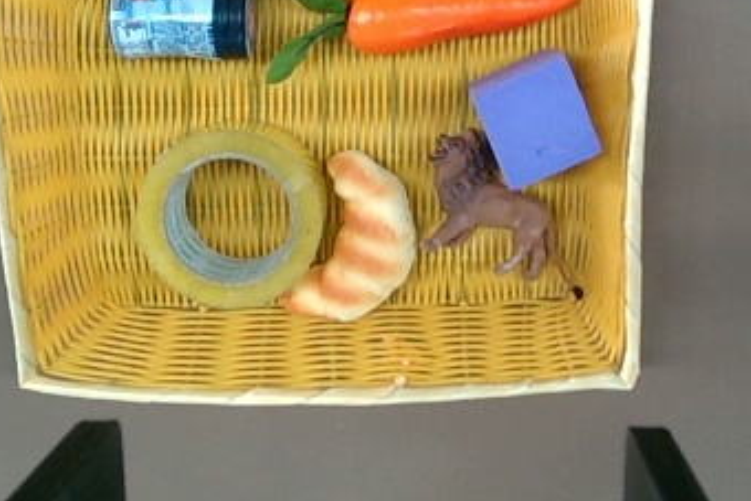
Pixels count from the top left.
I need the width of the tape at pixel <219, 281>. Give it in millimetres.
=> ~112 mm
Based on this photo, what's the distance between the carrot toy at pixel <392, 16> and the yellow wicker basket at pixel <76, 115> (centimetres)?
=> ~21.9 cm
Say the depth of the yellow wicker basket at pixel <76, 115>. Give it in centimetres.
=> ~55.1 cm
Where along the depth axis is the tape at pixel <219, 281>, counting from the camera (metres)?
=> ~0.525 m
